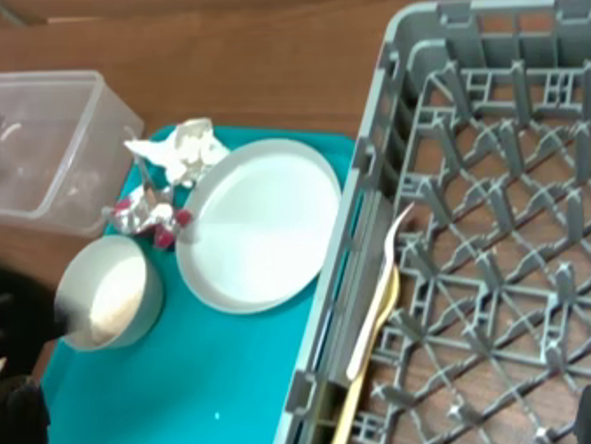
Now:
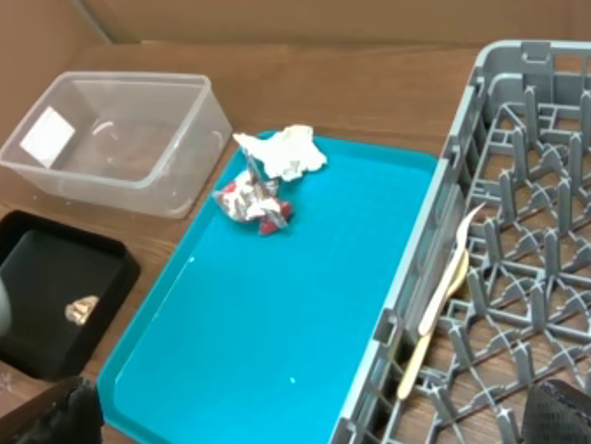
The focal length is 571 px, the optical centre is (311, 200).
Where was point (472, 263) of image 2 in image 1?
[405, 280]
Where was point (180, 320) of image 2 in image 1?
[104, 359]
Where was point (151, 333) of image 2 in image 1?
[74, 375]
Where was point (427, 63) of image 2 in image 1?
[349, 23]
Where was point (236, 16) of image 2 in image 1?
out of view
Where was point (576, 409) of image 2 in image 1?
on the gripper
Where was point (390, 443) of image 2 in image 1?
out of view
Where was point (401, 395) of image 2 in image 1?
out of view
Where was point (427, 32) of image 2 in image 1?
out of view
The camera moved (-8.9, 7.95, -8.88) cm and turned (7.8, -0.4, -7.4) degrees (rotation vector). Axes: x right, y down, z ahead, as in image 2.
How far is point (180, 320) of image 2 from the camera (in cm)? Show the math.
In image 1: (104, 359)
Lens distortion: small
Corrected for the turn = (104, 359) rotated by (-7.8, 0.4, 7.4) degrees = (74, 416)
Disparity in x = 74 - 180 = -106 px
Pixels from centre = 74 - 311 = -237 px
Depth = (focal length * move right - pixels from centre * move ahead) / disparity = (571 * (-8.9) - (-237) * (-8.88)) / (-106) = (-5081.9 - 2104.56) / (-106) = -7186.46 / (-106) = 67.8 cm
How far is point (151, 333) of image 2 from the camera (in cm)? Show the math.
In image 1: (74, 375)
Lens distortion: small
Corrected for the turn = (74, 375) rotated by (-7.8, 0.4, 7.4) degrees = (40, 429)
Disparity in x = 40 - 151 = -111 px
Pixels from centre = 40 - 311 = -271 px
Depth = (focal length * move right - pixels from centre * move ahead) / disparity = (571 * (-8.9) - (-271) * (-8.88)) / (-111) = (-5081.9 - 2406.48) / (-111) = -7488.38 / (-111) = 67.5 cm
